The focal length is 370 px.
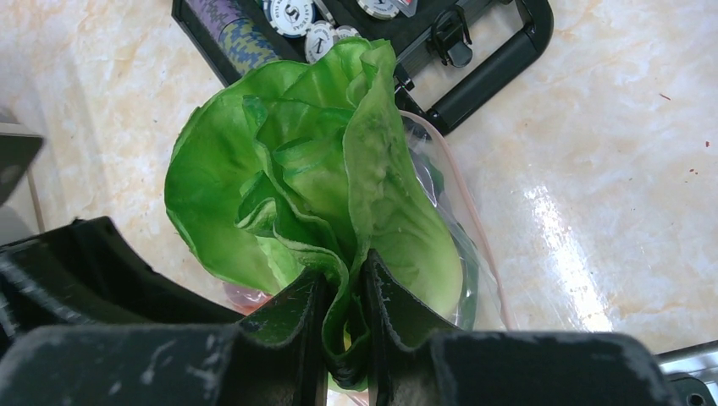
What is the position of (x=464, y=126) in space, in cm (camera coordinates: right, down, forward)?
(8.9, -6.7, 30.9)

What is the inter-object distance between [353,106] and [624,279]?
0.816 ft

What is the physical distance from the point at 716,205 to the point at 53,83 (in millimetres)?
693

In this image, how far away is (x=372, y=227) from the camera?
128mm

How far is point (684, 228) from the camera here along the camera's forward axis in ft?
0.850

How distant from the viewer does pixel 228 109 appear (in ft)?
0.501

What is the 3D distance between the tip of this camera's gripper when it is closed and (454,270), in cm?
4.7

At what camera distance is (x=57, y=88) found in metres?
0.460

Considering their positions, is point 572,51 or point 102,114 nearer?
point 572,51

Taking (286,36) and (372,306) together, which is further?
(286,36)

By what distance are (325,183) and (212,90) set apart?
32.0cm

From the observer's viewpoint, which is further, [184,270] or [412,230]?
[184,270]

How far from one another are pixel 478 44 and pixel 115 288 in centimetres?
31.4

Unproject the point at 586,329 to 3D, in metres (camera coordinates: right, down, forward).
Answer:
(0.171, 0.093, 0.273)

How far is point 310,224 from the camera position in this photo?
0.127 metres

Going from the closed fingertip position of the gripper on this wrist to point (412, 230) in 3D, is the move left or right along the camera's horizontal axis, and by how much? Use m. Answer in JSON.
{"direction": "right", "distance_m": 0.025}

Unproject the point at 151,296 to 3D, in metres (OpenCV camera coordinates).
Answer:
(-0.112, 0.049, 0.196)

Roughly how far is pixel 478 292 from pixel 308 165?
0.222m

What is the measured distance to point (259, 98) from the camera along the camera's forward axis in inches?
5.65

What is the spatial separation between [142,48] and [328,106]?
0.385m

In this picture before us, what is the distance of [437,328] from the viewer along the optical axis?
75 mm

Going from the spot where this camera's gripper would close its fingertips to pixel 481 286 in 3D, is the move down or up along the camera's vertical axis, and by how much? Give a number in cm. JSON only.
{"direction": "down", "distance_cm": 4.5}

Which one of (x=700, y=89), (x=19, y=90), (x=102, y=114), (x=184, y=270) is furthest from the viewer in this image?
(x=19, y=90)

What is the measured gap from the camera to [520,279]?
0.947ft

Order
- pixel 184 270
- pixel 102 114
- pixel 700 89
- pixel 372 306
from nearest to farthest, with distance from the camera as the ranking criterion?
pixel 372 306
pixel 700 89
pixel 184 270
pixel 102 114

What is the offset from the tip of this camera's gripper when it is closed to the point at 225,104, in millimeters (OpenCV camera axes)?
(-52, -63, 3)

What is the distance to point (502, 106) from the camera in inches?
11.84
